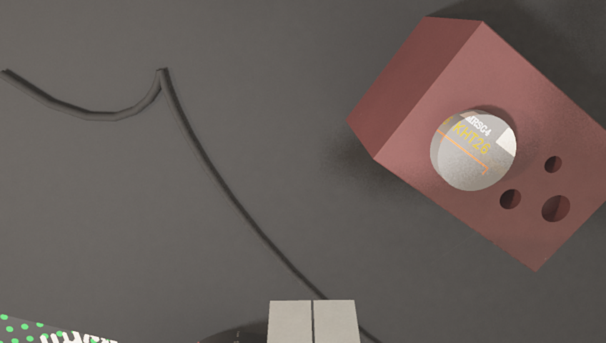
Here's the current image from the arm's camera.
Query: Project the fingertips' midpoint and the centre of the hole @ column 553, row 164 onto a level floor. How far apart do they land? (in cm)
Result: 10.4
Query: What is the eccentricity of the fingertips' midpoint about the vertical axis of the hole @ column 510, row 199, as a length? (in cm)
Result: 8.6
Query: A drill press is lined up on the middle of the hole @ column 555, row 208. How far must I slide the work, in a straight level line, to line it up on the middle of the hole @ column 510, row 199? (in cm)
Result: 2.1
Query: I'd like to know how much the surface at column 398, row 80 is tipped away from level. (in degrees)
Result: 90
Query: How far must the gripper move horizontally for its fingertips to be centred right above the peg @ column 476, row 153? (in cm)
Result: 7.4
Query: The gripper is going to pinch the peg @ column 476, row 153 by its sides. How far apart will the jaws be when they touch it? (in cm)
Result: 2.9
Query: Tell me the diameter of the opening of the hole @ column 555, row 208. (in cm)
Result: 1.2
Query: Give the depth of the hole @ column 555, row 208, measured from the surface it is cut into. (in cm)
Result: 0.7
